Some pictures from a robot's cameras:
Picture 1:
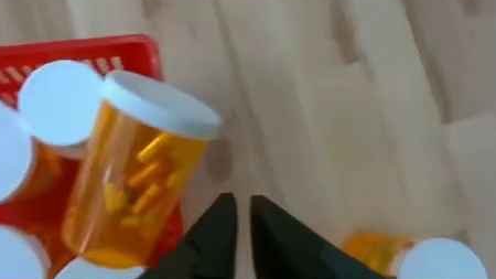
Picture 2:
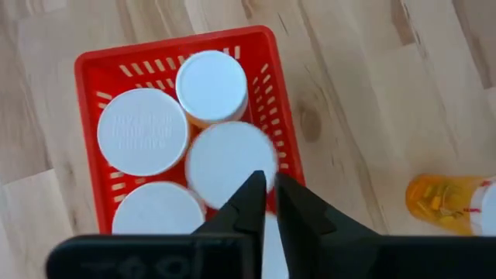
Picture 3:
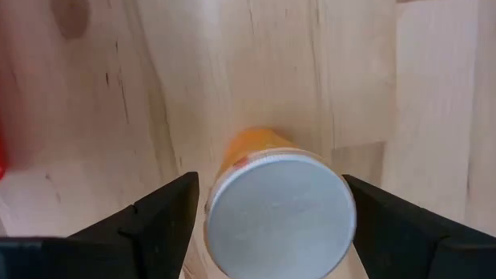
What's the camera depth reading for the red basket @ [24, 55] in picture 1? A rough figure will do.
0.15 metres

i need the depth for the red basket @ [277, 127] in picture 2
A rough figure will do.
0.15 metres

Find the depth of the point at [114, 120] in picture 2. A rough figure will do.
0.13 metres

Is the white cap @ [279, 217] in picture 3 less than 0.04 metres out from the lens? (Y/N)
N

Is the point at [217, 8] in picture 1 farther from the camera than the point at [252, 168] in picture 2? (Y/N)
Y

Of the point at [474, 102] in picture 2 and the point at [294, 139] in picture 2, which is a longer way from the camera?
the point at [474, 102] in picture 2

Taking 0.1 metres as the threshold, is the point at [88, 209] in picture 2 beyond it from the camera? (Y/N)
Y

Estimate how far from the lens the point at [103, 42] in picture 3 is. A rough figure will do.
0.12 metres

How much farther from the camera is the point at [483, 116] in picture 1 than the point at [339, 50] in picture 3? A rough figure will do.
0.13 metres

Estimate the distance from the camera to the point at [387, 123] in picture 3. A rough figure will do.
0.14 metres

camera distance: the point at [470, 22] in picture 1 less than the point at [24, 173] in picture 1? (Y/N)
N

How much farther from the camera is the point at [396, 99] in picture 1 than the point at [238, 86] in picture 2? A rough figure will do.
0.12 metres

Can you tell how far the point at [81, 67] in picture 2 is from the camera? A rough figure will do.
0.14 metres

